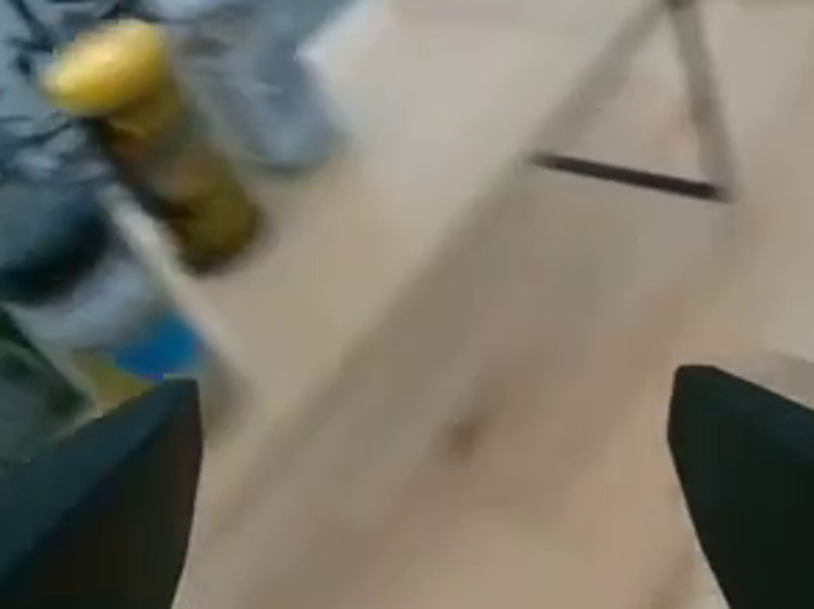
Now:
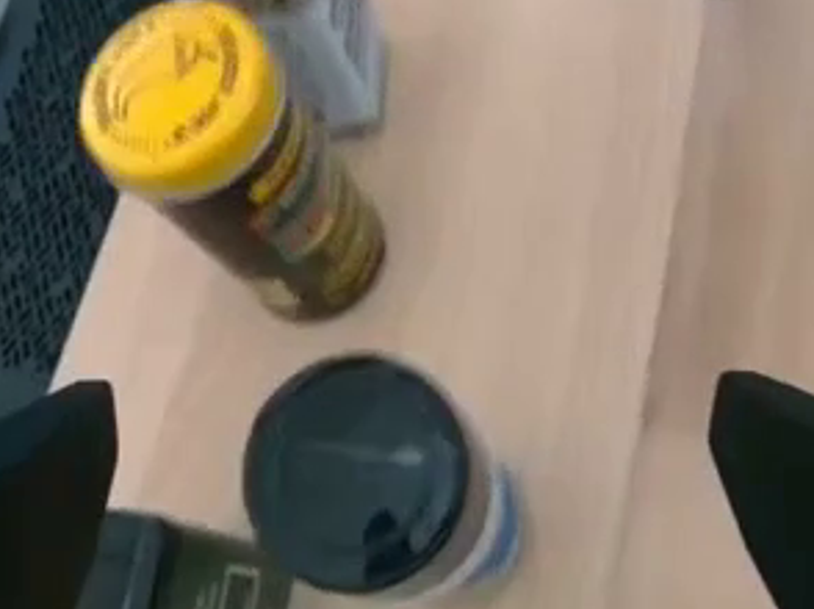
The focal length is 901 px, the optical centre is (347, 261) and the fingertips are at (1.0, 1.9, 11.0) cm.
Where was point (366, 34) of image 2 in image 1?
[307, 108]
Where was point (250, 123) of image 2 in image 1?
[120, 77]
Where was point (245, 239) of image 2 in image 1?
[122, 161]
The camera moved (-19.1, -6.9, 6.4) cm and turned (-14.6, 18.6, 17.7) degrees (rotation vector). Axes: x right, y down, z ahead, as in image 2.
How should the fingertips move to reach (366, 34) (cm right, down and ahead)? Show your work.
Same point in image 1: (307, 108)
Lens distortion: small
With the camera's turn undone = (307, 108) rotated by (14.6, -18.6, -17.7) degrees = (-109, -93)
Disparity in x = -109 - 366 = -475 px
Pixels from centre = -109 - 347 = -456 px
Depth = (focal length × move right - pixels from centre × move ahead) / disparity = (901 × (-19.1) - (-456) × 6.4) / (-475) = (-17209.1 - (-2918.4)) / (-475) = -14290.7 / (-475) = 30.1 cm
Right of the camera = (x - centre x) × depth / focal length = (366 - 347) × 30.1 / 901 = 0.6 cm
Down from the camera = (y - centre y) × depth / focal length = (34 - 261) × 30.1 / 901 = -7.6 cm
Offset = (right, down, depth) - fingertips = (0.6, -7.6, 30.1) - (1.0, 1.9, 11.0) = (-0.4, -9.5, 19.1) cm
Between the fingers? no
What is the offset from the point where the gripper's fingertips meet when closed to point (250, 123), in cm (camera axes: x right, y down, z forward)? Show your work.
Same point in image 1: (120, 77)
Lens distortion: small
With the camera's turn undone = (120, 77) rotated by (14.6, -18.6, -17.7) degrees = (-371, -80)
Disparity in x = -371 - 250 = -621 px
Pixels from centre = -371 - 347 = -718 px
Depth = (focal length × move right - pixels from centre × move ahead) / disparity = (901 × (-19.1) - (-718) × 6.4) / (-621) = (-17209.1 - (-4595.2)) / (-621) = -12613.9 / (-621) = 20.3 cm
Right of the camera = (x - centre x) × depth / focal length = (250 - 347) × 20.3 / 901 = -2.2 cm
Down from the camera = (y - centre y) × depth / focal length = (123 - 261) × 20.3 / 901 = -3.1 cm
Offset = (right, down, depth) - fingertips = (-2.2, -3.1, 20.3) - (1.0, 1.9, 11.0) = (-3.2, -5.0, 9.3) cm
Between the fingers? no
